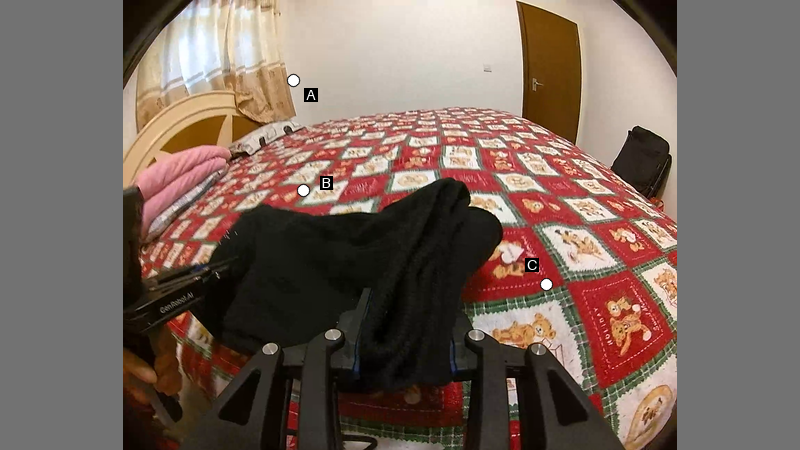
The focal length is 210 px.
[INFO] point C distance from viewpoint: 0.150 metres
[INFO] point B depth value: 0.394 metres
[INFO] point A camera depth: 1.476 metres
